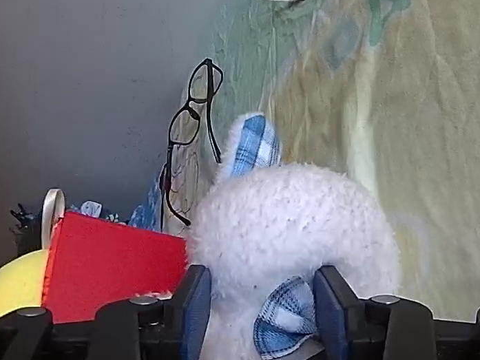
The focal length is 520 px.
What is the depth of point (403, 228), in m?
0.200
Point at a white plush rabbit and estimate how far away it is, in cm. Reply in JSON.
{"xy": [268, 222], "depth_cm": 13.5}
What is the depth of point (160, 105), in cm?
84.1
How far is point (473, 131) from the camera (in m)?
0.175
